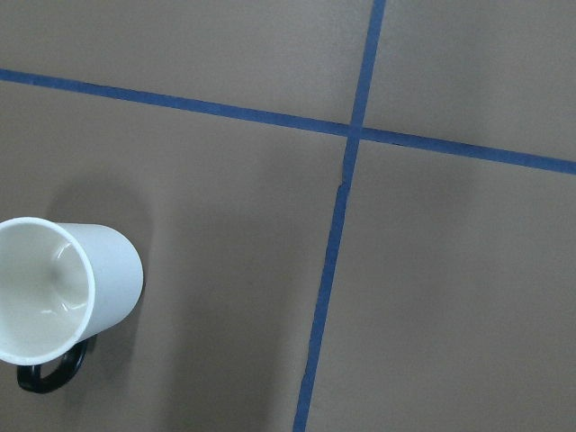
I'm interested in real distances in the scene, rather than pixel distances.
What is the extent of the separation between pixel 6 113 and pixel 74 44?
0.087 meters

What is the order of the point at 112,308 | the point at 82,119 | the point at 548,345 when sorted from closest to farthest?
1. the point at 112,308
2. the point at 548,345
3. the point at 82,119

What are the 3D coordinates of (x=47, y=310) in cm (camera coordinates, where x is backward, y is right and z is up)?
(-34.5, -20.1, -7.9)

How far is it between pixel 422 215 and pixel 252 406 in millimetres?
210

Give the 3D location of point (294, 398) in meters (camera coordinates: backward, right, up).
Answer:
(-0.342, 0.005, -0.151)

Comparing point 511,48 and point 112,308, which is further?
point 511,48

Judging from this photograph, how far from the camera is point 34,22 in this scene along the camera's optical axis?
37.3 cm

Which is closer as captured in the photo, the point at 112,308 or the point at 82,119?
the point at 112,308

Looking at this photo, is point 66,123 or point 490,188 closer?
point 490,188

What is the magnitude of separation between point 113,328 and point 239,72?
24.5 cm

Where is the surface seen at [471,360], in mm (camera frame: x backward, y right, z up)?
(-330, 144, -116)

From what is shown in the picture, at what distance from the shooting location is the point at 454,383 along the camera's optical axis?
33.1cm

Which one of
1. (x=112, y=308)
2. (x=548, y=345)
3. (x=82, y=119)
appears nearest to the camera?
(x=112, y=308)

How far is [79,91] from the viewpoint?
14.43 inches

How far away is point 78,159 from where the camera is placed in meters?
0.365

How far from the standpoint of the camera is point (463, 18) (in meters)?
0.339

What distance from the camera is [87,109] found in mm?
365

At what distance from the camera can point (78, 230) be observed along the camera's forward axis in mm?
295

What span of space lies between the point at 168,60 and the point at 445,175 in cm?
25.3

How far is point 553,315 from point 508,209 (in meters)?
0.090

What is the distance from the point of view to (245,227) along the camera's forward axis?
0.350 metres

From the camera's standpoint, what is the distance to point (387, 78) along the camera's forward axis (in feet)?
1.126

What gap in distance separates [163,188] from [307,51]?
16.8 cm
